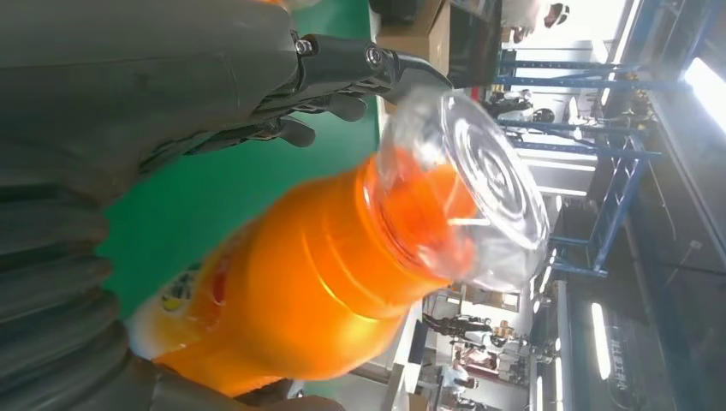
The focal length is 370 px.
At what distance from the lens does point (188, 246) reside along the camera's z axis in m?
0.39
